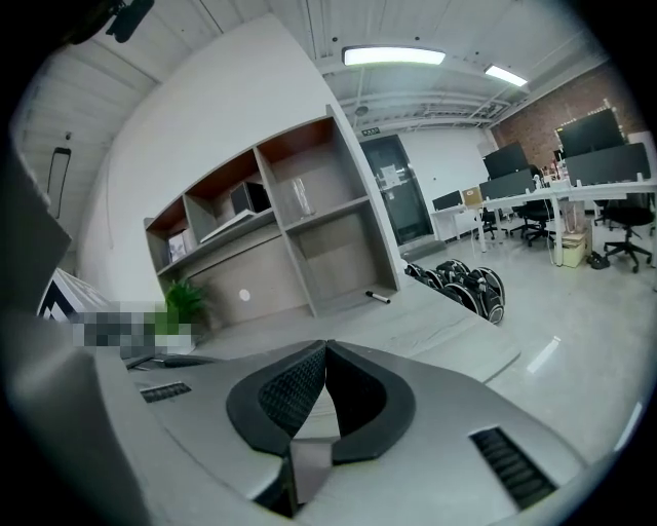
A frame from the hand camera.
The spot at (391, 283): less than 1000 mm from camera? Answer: Yep.
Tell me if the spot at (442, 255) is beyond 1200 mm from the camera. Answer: Yep.
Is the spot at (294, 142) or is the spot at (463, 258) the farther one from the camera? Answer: The spot at (463, 258).
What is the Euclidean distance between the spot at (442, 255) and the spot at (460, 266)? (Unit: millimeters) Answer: 1655 mm.
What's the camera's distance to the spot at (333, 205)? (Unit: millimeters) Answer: 514 mm.
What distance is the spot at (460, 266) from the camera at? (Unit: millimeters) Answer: 1035 mm.
